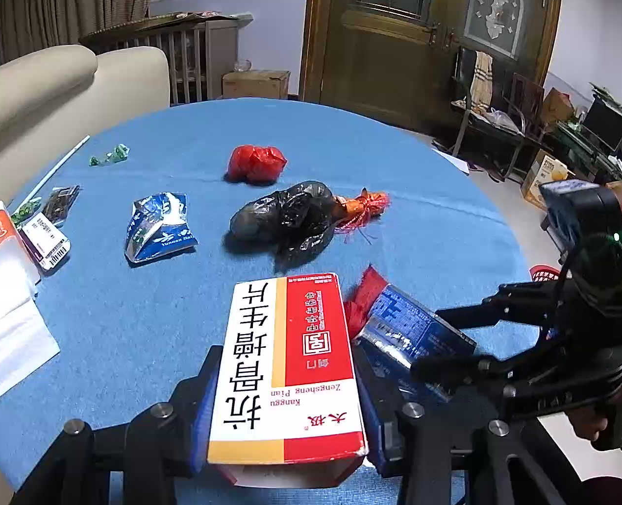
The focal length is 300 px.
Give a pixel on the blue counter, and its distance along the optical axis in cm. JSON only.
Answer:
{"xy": [127, 313], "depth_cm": 22.9}

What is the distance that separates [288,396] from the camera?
0.09m

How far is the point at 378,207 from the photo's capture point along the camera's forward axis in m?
0.35

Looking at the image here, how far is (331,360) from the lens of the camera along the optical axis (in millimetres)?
97

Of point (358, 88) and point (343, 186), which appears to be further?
point (358, 88)

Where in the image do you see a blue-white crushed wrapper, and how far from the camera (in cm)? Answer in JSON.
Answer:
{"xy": [159, 227], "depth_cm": 28.7}

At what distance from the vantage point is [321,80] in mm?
2308

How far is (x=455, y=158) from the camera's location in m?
1.60

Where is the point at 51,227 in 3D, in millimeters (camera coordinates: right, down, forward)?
(-317, -40, 268)

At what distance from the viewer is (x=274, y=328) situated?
0.361ft

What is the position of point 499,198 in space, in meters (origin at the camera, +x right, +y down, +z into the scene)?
(1.375, -0.417, 1.854)

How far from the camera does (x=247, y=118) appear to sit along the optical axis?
0.58 metres

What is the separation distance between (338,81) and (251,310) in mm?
2672

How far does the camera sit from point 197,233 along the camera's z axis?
1.028 feet

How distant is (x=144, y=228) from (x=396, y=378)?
27.2 centimetres

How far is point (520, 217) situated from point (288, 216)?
208.4 cm

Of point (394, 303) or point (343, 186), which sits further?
point (343, 186)

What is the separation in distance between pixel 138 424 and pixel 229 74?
2.42 meters

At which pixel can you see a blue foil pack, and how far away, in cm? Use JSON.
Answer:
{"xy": [407, 327], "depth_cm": 20.9}

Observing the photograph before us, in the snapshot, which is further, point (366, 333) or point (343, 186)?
point (343, 186)
